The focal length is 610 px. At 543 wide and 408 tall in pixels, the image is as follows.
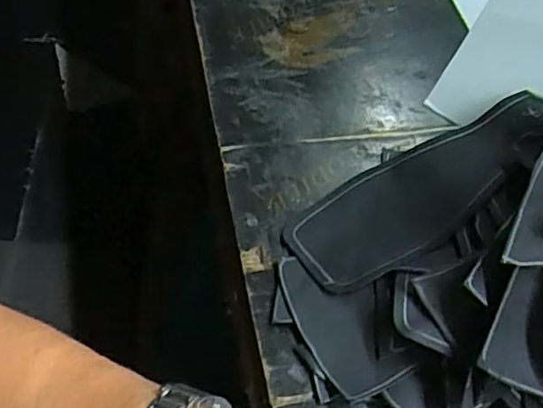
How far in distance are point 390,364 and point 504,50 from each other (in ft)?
0.767

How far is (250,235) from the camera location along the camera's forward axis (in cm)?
38.9

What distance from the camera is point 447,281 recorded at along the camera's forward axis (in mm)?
332

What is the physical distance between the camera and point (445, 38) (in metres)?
0.494

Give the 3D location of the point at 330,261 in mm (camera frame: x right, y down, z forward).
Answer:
(35, 35, 371)

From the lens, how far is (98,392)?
26.0cm

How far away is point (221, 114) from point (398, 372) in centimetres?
21.8

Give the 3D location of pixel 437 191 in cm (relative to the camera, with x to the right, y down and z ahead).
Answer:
(10.2, -0.8, 38.1)

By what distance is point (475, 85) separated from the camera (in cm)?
43.9

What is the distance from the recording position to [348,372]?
334mm

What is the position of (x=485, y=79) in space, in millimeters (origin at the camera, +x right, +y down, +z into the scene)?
(150, -87, 437)

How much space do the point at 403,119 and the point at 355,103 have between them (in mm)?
36

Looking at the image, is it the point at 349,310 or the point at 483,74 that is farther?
the point at 483,74

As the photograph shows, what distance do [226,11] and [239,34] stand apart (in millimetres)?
29

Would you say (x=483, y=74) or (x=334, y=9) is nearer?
(x=483, y=74)

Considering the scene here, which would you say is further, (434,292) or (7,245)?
(7,245)

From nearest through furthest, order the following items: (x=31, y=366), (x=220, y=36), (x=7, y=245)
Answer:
(x=31, y=366)
(x=220, y=36)
(x=7, y=245)

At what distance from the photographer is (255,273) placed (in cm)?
37.6

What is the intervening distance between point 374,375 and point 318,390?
0.103 feet

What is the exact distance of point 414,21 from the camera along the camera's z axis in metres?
0.503

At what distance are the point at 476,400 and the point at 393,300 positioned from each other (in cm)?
6.6

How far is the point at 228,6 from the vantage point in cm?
49.8

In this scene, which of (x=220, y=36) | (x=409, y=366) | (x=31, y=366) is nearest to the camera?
(x=31, y=366)
